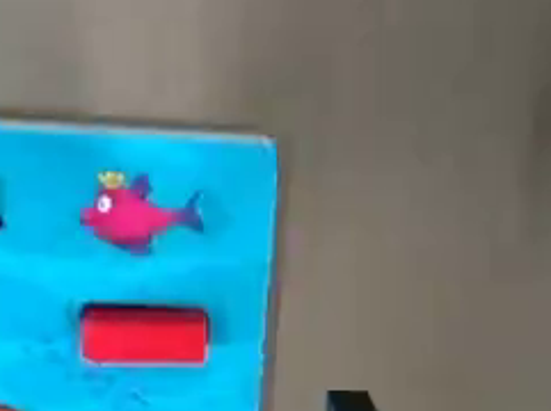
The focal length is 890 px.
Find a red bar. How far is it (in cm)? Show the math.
Location: (147, 339)
Edge pixels: (81, 334), (209, 334)
Apparent size = 209 - 81 = 128 px
Actual size: about 3.3 cm
Depth = focal length * actual size / apparent size = 890 * 3.3 / 128 = 22.9 cm
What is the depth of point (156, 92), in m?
0.217
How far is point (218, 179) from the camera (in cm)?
21.9
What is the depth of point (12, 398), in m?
0.241
